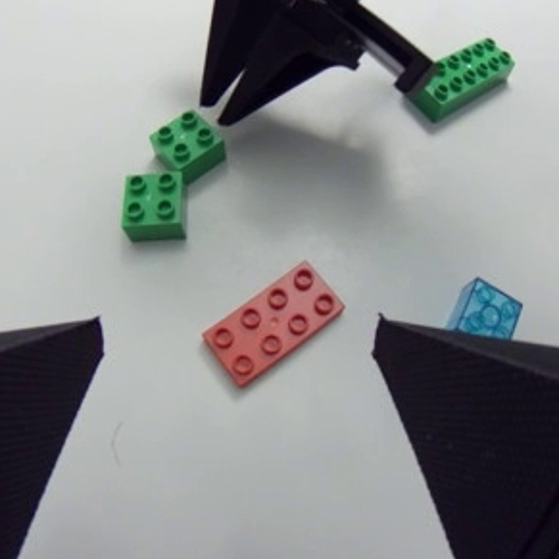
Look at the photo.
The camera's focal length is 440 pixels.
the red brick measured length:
6 cm
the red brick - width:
3 cm
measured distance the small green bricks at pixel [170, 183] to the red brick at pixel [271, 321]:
9 cm
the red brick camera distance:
20 cm
